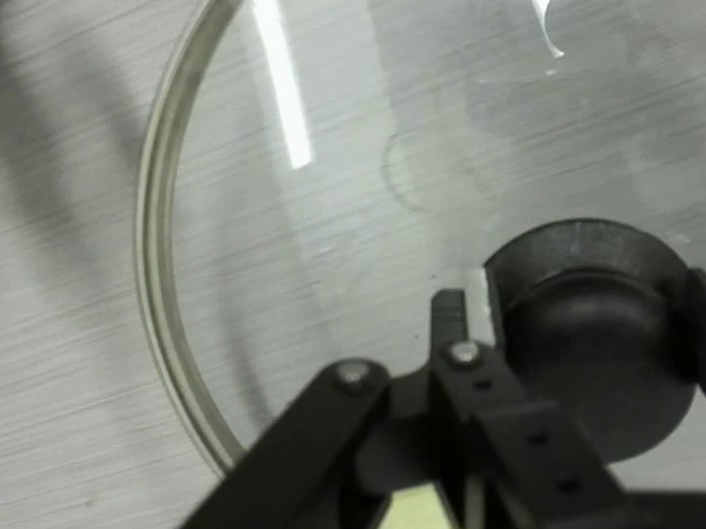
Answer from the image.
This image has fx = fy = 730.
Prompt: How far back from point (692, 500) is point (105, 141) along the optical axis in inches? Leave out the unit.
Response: 8.0

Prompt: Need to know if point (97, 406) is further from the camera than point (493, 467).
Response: yep

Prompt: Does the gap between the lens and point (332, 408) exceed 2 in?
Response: yep

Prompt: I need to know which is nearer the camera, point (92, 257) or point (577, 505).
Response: point (577, 505)

